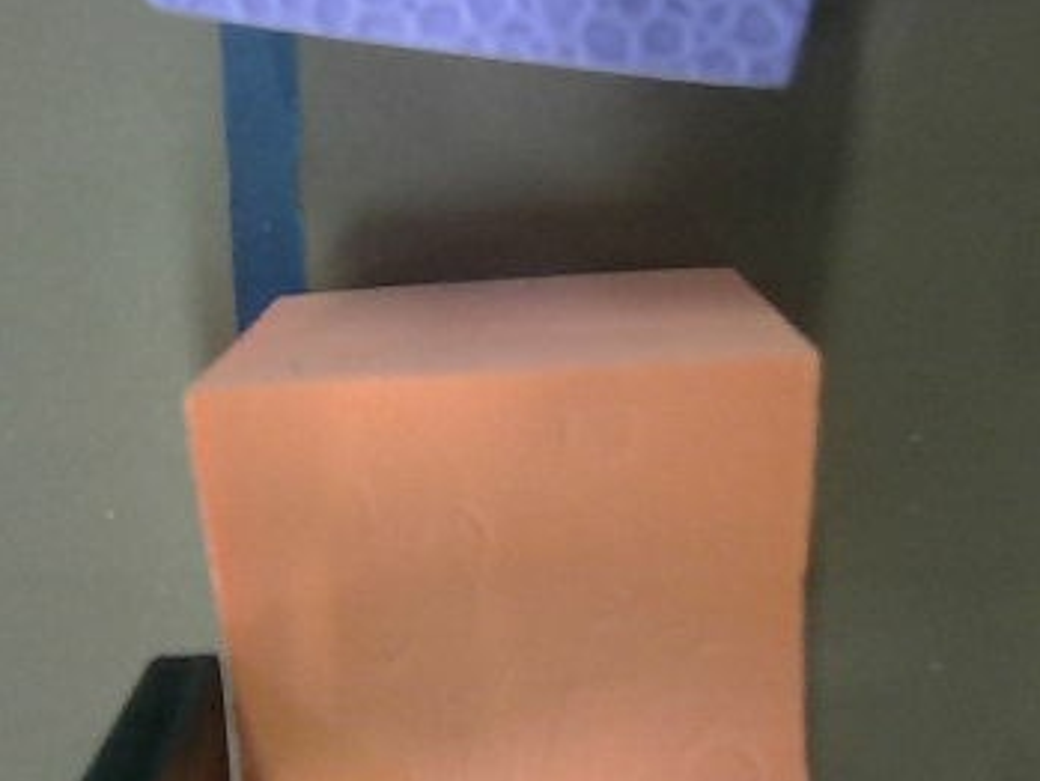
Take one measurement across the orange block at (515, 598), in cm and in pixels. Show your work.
Physical span ≈ 5.7 cm
Endpoints: (221, 616), (798, 582)
Span in pixels = √((798 − 221)² + (616 − 582)²) = 578 px
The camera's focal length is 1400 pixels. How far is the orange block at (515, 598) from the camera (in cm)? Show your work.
Distance from the camera = focal length × physical span / span in pixels = 1400 × 5.7 / 578 = 13.8 cm
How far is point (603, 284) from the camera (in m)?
0.18
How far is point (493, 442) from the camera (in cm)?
13.3
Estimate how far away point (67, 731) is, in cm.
20.8
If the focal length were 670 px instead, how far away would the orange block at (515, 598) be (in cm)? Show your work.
Distance from the camera = focal length × physical span / span in pixels = 670 × 5.7 / 578 = 6.6 cm
